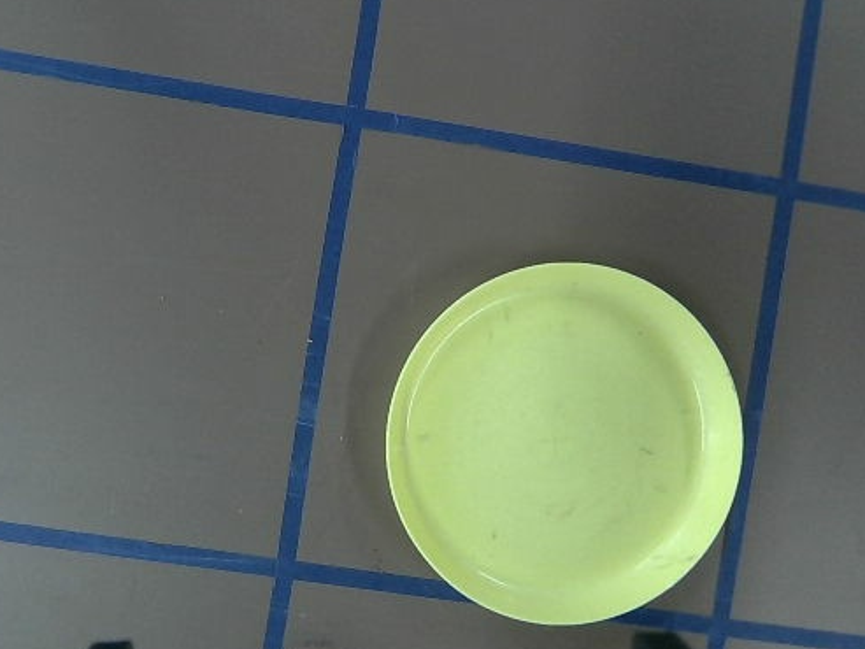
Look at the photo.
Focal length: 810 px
Estimate the yellow plate's real width, not how big it looks in the image. Report lengths in inches. Just the number.
7.3

Give the depth of the yellow plate relative to the camera. Report lengths in inches. Just the number.
16.8

